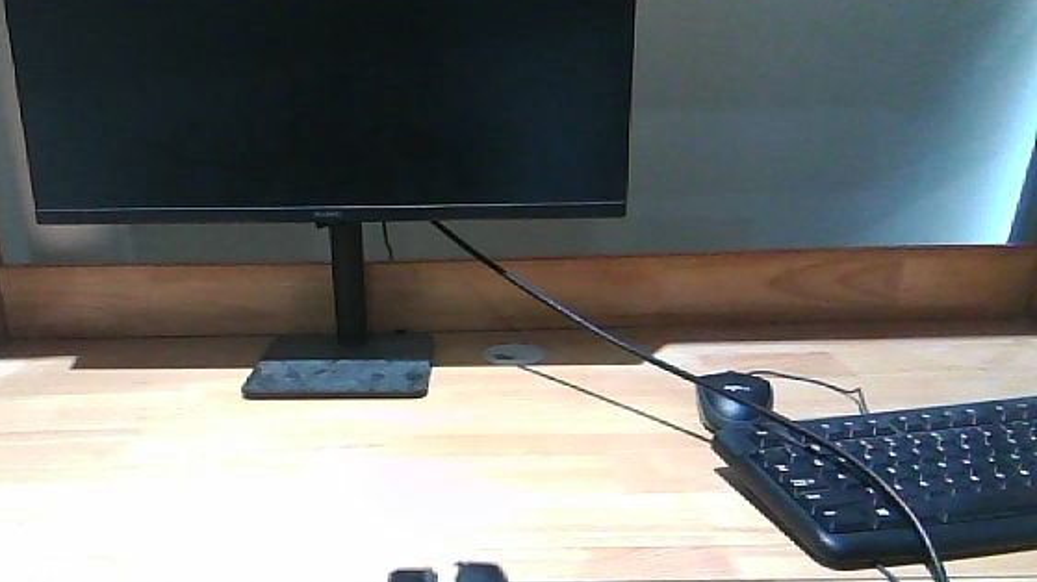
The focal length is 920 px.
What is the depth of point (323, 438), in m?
0.76
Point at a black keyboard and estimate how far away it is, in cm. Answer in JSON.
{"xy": [908, 477], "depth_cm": 61.4}
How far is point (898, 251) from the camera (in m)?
1.02
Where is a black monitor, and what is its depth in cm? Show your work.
Position in the image: (316, 101)
Opposite edges: (34, 193), (626, 193)
Size in the image = 626 - 34 = 592 px
Physical size ~ 53.1 cm
Distance = focal length * physical size / size in the image = 920 * 53.1 / 592 = 82.5 cm
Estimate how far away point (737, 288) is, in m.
1.03
